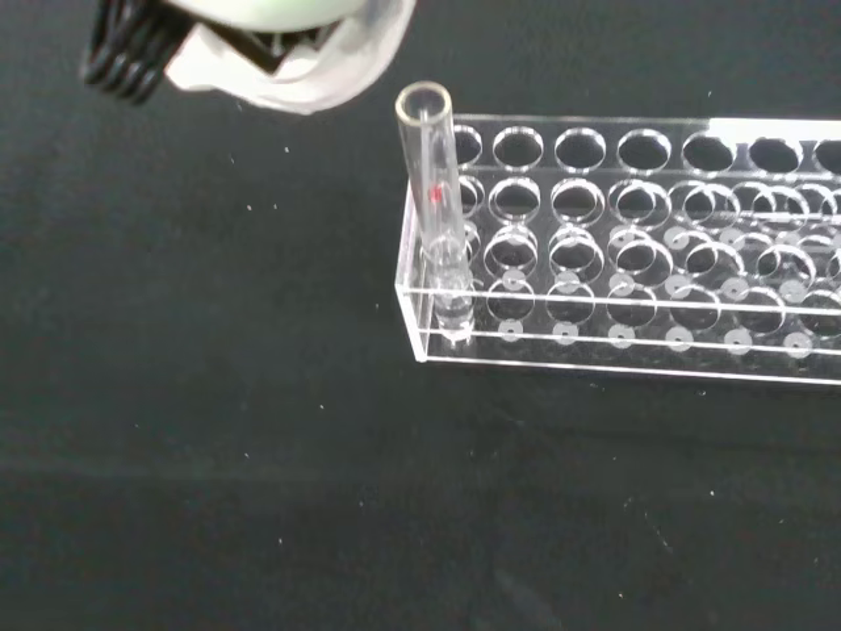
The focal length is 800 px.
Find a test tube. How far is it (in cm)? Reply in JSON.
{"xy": [425, 105], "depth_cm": 23.7}
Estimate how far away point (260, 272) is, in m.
0.38
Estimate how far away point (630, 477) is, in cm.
32.6
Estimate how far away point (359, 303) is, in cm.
37.1
